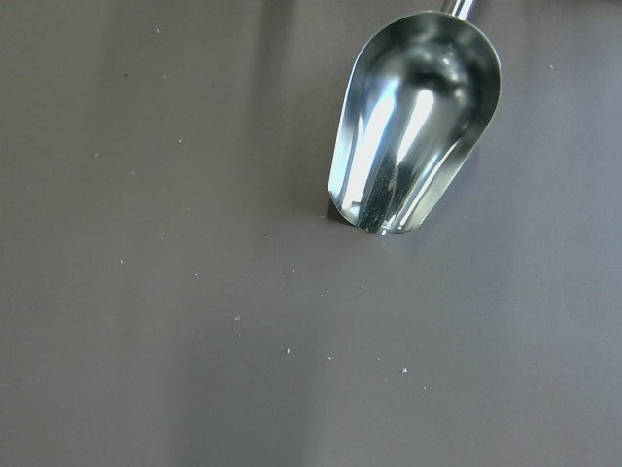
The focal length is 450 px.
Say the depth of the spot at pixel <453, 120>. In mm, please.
299
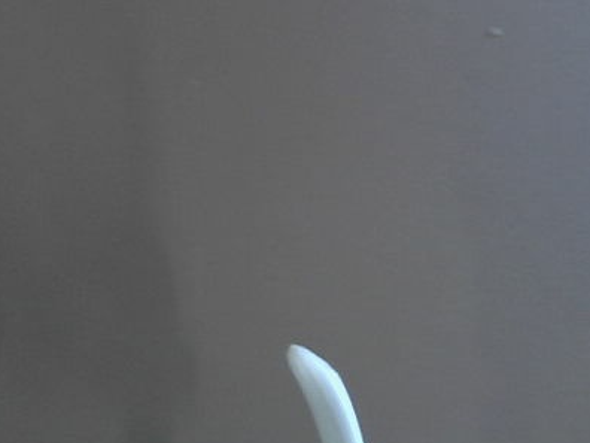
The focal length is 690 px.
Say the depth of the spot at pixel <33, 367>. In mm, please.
214
